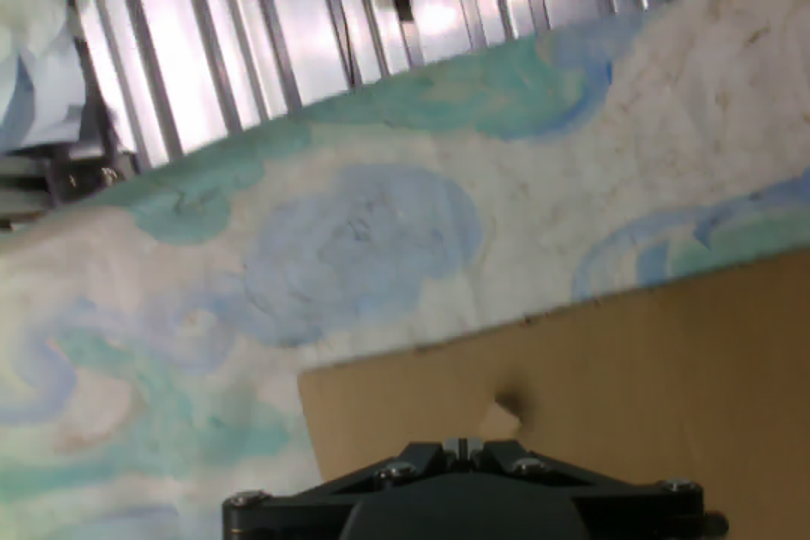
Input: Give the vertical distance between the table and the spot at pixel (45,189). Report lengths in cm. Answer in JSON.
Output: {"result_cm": 3.0}
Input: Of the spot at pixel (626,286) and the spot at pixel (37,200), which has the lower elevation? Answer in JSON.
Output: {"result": "spot at pixel (626,286)"}
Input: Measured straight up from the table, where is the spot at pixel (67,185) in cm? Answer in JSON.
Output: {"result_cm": 1.9}
